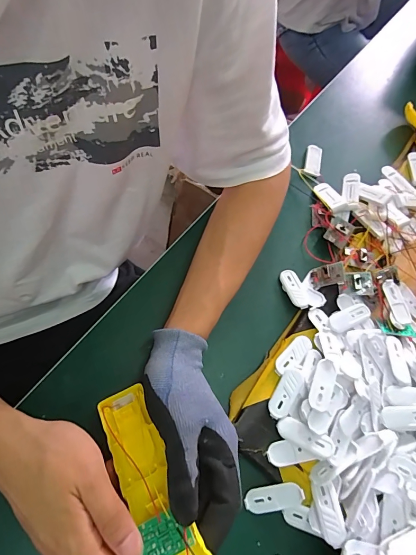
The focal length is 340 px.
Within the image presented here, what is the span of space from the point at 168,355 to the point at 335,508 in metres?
0.182

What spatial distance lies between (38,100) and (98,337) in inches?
8.56

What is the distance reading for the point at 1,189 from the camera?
294mm

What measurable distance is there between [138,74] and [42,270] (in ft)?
0.804

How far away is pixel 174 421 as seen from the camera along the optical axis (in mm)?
240

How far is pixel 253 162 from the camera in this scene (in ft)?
1.130

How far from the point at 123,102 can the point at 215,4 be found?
0.090 m

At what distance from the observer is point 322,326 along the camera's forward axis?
35.9 cm

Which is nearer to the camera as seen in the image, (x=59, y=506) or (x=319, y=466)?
(x=59, y=506)

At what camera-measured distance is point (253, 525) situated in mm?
292

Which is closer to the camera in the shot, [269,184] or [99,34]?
[99,34]

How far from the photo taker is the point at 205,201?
69.5 cm

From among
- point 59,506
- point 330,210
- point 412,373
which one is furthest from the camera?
point 330,210

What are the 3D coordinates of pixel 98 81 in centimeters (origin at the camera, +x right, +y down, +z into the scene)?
(-8.1, -14.6, 24.4)

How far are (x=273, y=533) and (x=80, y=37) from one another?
1.334 feet

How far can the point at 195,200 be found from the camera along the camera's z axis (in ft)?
2.292

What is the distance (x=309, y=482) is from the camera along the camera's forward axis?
0.298 meters

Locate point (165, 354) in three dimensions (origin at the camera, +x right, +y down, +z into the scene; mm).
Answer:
(-36, 64, 280)

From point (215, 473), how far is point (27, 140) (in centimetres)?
29.8

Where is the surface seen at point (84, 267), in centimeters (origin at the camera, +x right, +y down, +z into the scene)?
(-15.4, -1.3, 41.0)

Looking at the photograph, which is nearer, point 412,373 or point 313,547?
point 313,547

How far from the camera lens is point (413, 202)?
17.29 inches

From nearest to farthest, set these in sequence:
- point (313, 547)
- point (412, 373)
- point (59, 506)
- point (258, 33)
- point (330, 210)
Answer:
point (59, 506)
point (258, 33)
point (313, 547)
point (412, 373)
point (330, 210)
